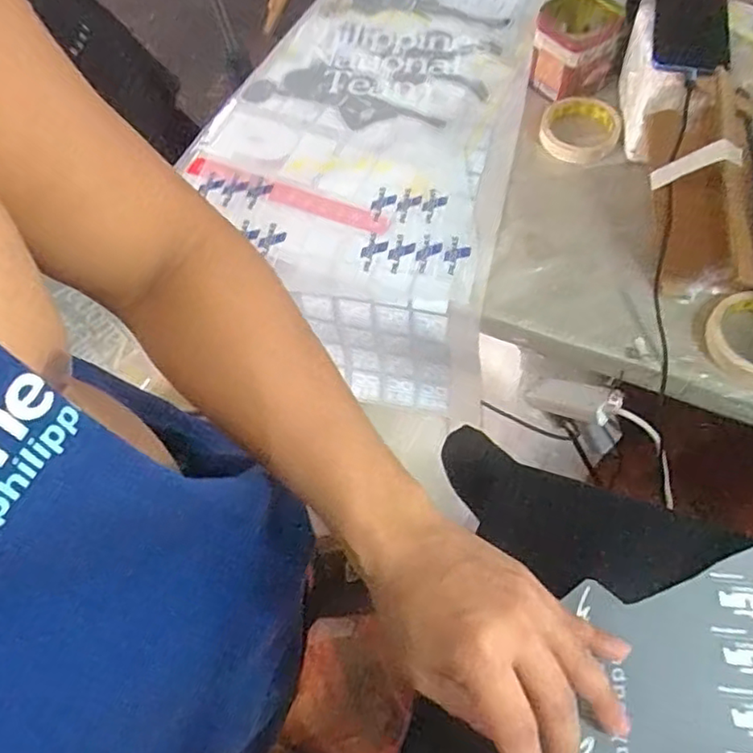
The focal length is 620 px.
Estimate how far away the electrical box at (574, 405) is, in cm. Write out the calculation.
Edges: (527, 391), (620, 408)
Real span ≈ 10.8 cm
Span in the image = sqrt((620 - 527)^2 + (408 - 391)^2) = 95 px
Depth = focal length * real span / span in the image = 620 * 10.8 / 95 = 70.5 cm
